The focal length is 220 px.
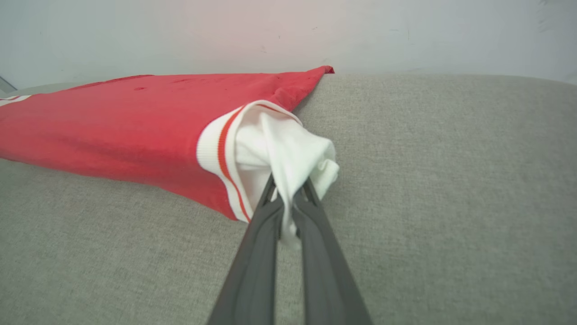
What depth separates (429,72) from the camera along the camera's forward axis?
43.6 centimetres

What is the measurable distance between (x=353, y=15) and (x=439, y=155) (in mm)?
314

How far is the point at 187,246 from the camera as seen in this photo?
0.16m

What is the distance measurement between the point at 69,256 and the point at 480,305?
301mm

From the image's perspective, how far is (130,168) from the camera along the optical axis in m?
0.17

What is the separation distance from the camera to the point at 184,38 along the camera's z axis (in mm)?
467

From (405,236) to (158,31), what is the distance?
0.58 meters

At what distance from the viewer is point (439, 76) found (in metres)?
0.26

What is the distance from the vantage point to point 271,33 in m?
0.43

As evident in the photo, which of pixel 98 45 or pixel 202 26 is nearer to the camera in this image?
pixel 202 26

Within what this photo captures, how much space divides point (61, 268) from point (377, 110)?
12.49 inches

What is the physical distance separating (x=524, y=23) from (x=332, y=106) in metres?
0.39

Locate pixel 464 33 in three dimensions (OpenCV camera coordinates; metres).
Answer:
(0.309, -0.221, 0.367)

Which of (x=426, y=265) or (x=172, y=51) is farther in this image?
(x=172, y=51)

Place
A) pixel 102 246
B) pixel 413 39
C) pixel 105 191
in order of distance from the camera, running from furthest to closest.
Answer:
1. pixel 413 39
2. pixel 105 191
3. pixel 102 246

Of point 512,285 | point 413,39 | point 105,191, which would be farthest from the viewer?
point 413,39

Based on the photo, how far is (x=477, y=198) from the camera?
0.533ft

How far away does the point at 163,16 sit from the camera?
43.4 centimetres

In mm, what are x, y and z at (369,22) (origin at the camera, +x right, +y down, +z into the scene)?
(145, -243, 383)

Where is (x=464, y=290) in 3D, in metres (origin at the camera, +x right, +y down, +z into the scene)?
(0.110, 0.081, 0.130)

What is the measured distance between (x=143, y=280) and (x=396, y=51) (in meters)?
0.50

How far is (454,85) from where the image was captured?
24.7 cm

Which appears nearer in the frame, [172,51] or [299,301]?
[299,301]
